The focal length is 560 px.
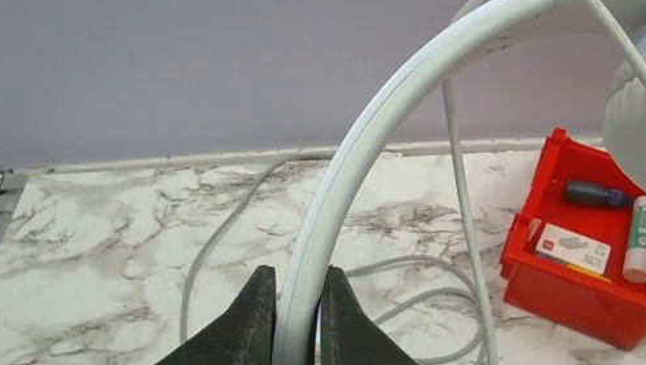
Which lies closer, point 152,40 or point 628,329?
point 628,329

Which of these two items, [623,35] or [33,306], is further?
[33,306]

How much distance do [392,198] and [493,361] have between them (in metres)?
0.18

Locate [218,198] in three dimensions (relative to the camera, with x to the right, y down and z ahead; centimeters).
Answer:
(-10.3, 1.6, 55.2)

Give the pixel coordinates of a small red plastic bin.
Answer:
[603,280]

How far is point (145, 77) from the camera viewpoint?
0.53 m

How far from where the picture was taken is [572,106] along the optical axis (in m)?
0.55

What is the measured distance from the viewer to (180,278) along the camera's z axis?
1.625ft

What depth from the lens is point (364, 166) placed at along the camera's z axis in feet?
0.39

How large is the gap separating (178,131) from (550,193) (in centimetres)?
36.8

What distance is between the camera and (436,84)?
0.12m

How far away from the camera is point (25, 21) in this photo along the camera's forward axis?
48.0cm

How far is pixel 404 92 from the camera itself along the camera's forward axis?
12.0 cm

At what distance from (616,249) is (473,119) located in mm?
180

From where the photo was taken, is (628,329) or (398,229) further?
(398,229)

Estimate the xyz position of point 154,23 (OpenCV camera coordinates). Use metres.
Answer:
(-0.142, -0.134, 0.482)

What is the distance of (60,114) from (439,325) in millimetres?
416

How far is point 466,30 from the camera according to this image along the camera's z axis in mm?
123
